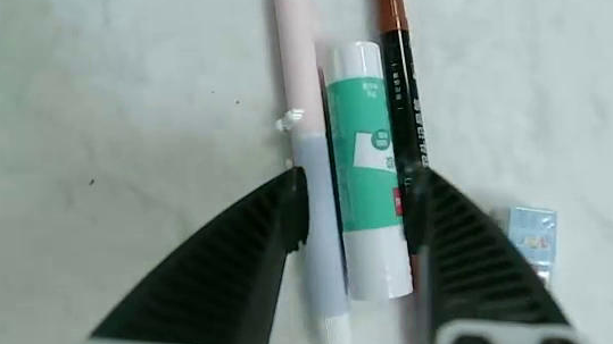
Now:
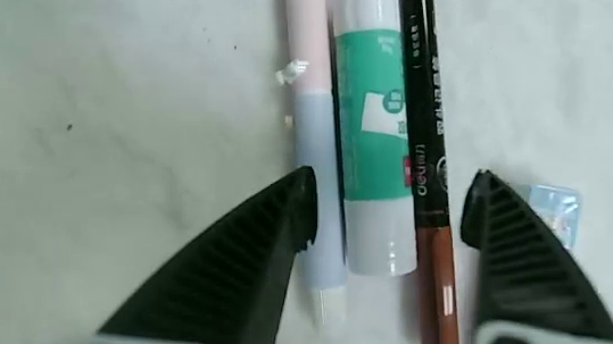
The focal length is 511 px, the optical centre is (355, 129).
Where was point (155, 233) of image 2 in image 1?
hidden
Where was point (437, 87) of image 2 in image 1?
[419, 125]
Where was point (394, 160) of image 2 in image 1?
[384, 192]
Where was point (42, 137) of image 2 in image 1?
[68, 192]
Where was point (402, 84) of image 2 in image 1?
[387, 124]
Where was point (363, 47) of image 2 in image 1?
[350, 93]
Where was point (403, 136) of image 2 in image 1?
[391, 170]
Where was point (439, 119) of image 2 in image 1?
[424, 154]
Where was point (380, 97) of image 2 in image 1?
[368, 136]
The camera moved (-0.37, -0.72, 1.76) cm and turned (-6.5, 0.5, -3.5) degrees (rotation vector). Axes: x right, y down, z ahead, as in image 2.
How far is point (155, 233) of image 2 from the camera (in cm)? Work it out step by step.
Same point in image 1: hidden, so can't triangulate
Depth ≈ 15.7 cm
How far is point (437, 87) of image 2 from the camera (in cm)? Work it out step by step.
Same point in image 1: (419, 125)
Lens distortion: small
With the camera's turn undone = (419, 125) rotated by (6.5, -0.5, 3.5) degrees = (417, 71)
Parallax in x = 417 − 437 = -20 px
Pixels from centre = 417 − 355 = 62 px
Depth = (focal length × move right − pixels from centre × move ahead) ÷ parallax = (511 × (-0.37) − 62 × 1.76) ÷ (-20) = (-189.07 − 109.12) ÷ (-20) = -298.19 ÷ (-20) = 14.9 cm
